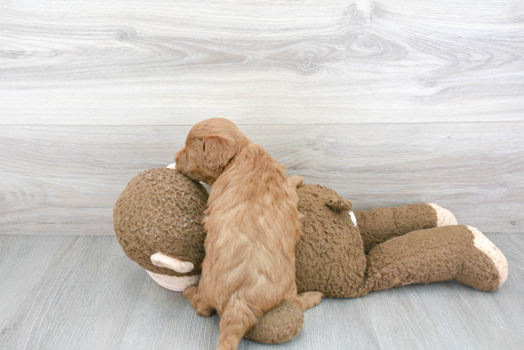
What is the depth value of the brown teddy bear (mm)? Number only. 791
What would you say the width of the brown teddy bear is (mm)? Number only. 243
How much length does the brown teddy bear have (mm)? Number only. 650
